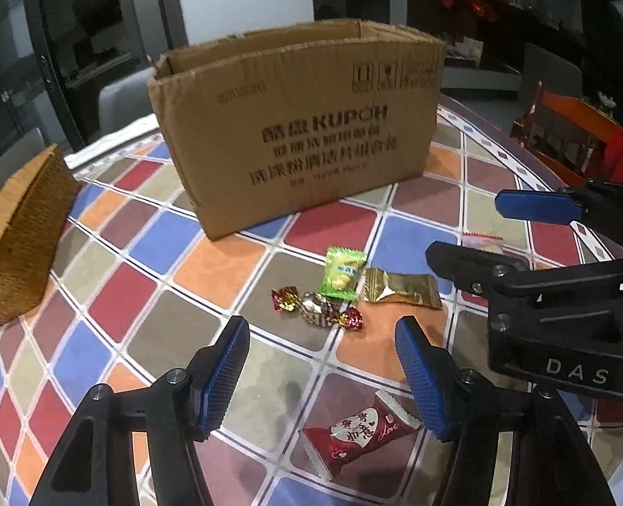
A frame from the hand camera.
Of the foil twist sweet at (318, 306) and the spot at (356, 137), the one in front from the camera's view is the foil twist sweet at (318, 306).
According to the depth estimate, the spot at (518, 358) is 6.4 cm from the camera.
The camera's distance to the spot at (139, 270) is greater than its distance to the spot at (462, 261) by 13.0 cm.
